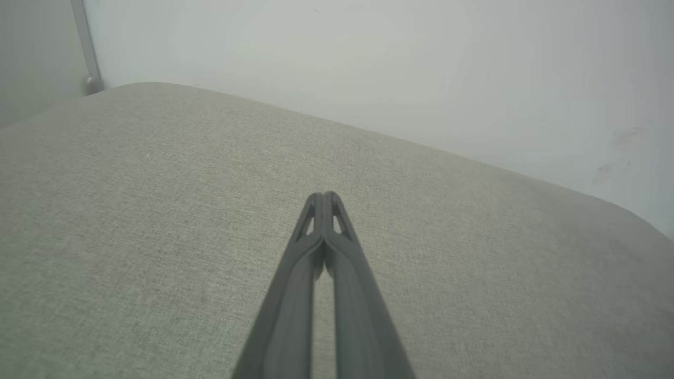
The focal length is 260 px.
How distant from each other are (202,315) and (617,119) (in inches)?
36.69

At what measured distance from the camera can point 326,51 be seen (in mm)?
583

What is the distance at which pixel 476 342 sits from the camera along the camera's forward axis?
0.20 meters

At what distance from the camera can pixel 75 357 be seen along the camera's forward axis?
13.6cm

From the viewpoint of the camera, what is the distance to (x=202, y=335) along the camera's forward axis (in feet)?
0.53

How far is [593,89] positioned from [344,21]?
60.1 centimetres

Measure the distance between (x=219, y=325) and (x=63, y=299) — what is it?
3.97 inches

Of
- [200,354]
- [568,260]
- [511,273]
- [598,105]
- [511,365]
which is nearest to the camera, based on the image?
[200,354]

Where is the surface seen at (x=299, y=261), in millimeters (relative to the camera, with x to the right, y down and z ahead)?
(-10, 22, 72)

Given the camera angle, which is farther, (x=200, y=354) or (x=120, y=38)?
(x=120, y=38)

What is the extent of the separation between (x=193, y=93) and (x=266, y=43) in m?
0.24

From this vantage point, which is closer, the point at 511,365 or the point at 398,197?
the point at 511,365

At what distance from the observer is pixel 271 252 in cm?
21.4

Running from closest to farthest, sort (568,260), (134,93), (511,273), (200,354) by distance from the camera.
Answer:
(200,354) < (511,273) < (568,260) < (134,93)

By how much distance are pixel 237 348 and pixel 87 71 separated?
86.3cm

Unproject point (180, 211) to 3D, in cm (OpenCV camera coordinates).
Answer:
(-13.7, 2.6, 22.3)

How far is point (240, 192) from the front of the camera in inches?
10.11

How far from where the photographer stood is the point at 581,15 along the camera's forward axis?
49.3 centimetres

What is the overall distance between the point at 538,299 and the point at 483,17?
544 mm

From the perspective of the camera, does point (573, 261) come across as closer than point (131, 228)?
No

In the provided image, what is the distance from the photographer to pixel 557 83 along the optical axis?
572 mm

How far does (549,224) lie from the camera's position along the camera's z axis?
350 mm

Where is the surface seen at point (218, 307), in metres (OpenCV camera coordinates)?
(-0.082, 0.087, 0.174)
